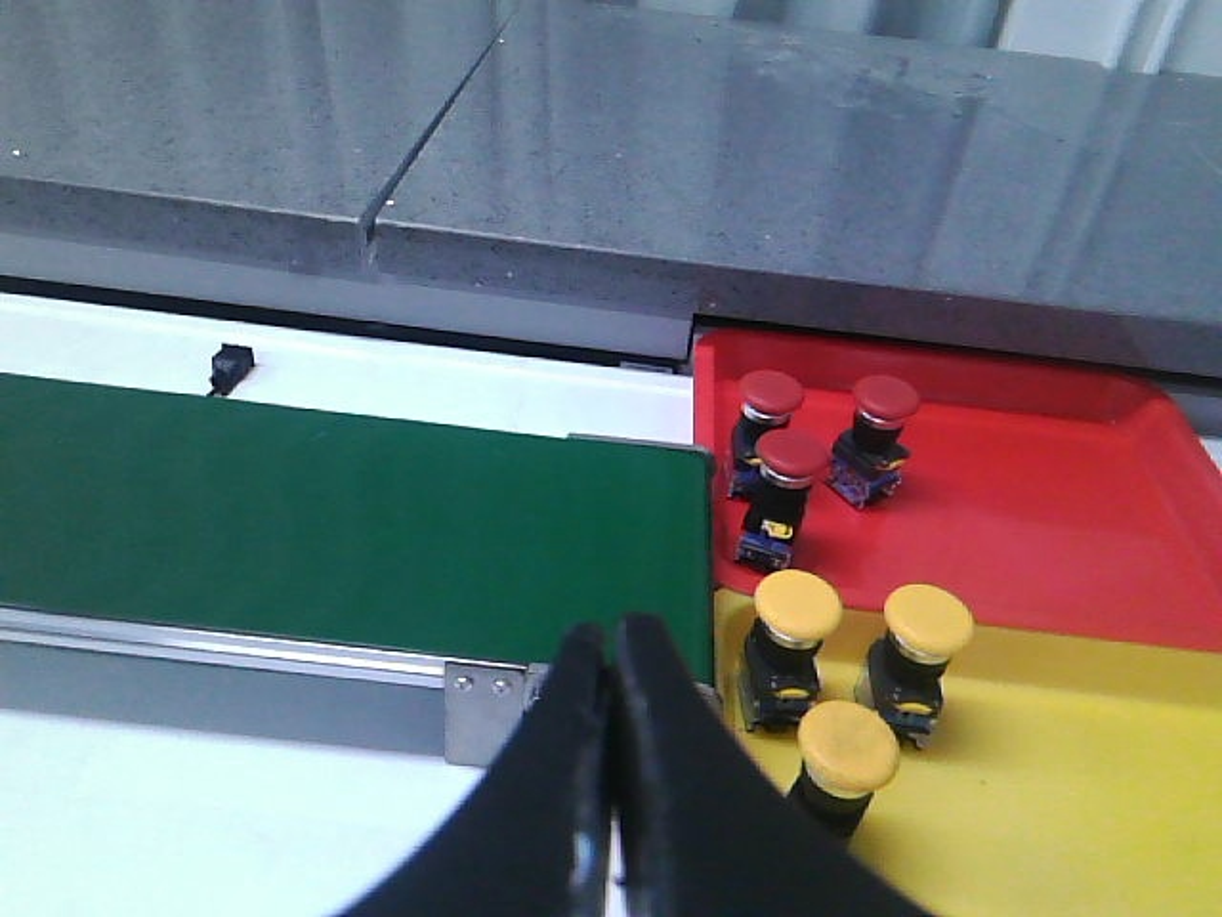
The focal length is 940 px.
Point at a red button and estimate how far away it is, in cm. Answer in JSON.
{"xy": [774, 392], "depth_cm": 53.3}
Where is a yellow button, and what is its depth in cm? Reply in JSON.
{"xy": [799, 606], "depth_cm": 40.9}
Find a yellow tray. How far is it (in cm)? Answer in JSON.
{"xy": [1062, 793], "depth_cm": 43.2}
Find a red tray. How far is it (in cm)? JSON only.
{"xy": [1058, 497], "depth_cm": 59.7}
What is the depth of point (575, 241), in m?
0.619
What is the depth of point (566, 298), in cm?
64.1
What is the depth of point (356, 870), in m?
0.383
